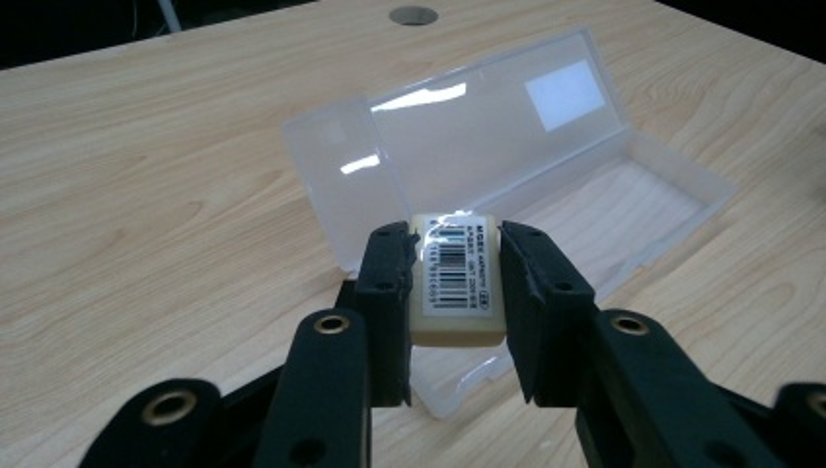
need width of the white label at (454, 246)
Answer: roughly 1.5 cm
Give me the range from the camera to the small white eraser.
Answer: roughly 9.5 cm
